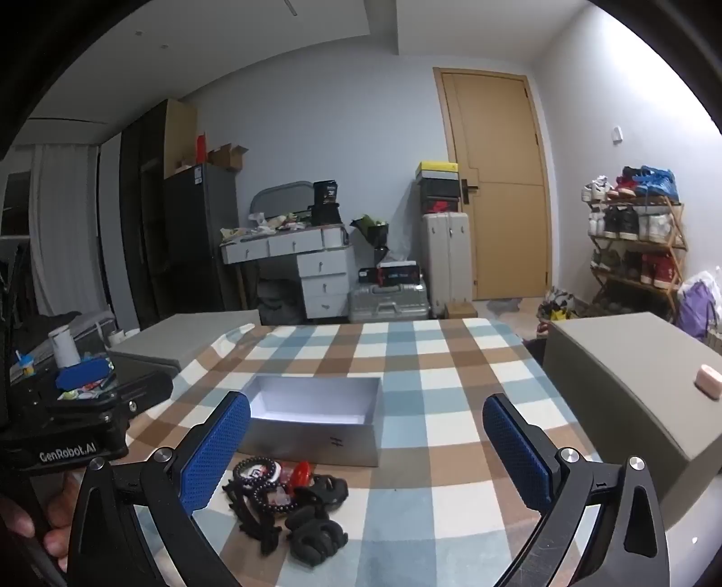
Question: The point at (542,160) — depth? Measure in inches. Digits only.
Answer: 71.2

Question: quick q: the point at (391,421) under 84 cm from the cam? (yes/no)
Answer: yes

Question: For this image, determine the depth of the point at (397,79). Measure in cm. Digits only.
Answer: 174.5

